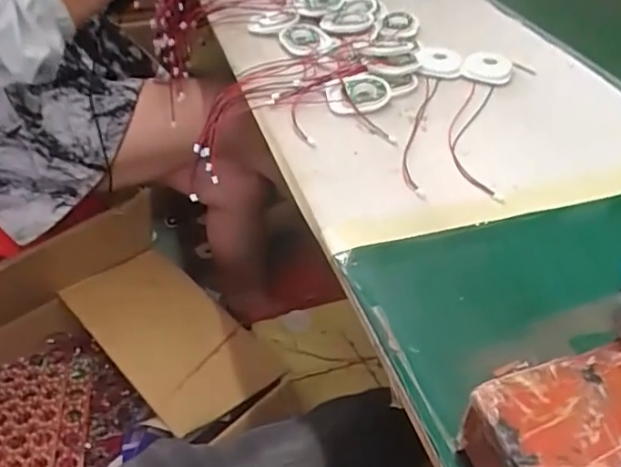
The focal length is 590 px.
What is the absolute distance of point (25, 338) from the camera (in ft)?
3.06

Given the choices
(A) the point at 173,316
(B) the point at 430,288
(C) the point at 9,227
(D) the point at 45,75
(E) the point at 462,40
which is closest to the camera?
(B) the point at 430,288

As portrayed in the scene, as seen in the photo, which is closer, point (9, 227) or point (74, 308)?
point (9, 227)

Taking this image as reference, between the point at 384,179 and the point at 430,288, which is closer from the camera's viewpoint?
the point at 430,288

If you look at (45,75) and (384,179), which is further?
(45,75)

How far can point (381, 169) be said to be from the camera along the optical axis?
18.41 inches

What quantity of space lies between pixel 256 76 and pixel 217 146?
0.29 meters

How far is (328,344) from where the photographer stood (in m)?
1.10

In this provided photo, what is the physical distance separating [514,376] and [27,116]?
26.36 inches

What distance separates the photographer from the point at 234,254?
109.1 cm

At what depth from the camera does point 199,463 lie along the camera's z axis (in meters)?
0.42

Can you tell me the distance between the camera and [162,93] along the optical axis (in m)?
0.76

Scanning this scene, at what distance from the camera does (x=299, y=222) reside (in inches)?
38.37

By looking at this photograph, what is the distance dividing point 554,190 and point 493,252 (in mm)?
87

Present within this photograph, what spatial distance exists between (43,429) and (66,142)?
1.275ft

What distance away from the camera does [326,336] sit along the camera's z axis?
1.12 m

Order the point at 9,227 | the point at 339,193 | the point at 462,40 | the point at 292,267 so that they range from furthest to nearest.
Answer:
the point at 292,267 → the point at 9,227 → the point at 462,40 → the point at 339,193

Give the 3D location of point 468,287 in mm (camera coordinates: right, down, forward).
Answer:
(102, 35, 380)

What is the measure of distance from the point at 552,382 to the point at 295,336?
0.87m

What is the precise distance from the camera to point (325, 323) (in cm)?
113.5

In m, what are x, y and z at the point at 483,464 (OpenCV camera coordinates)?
(0.079, 0.105, 0.268)

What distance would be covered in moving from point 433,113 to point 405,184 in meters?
0.12

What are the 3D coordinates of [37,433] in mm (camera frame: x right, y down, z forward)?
(-369, 270, 795)
